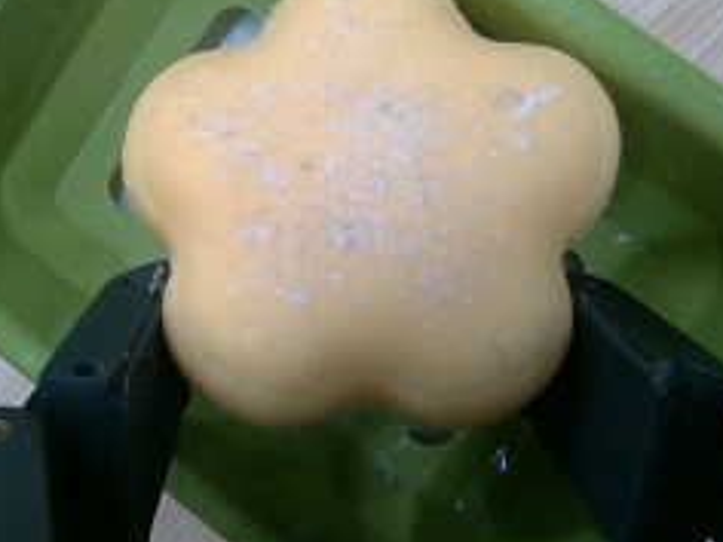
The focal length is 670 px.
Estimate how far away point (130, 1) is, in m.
0.110
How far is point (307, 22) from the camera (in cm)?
7.1
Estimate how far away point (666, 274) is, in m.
0.112
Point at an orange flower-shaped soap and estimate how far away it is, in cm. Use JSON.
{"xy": [372, 169], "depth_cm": 7.0}
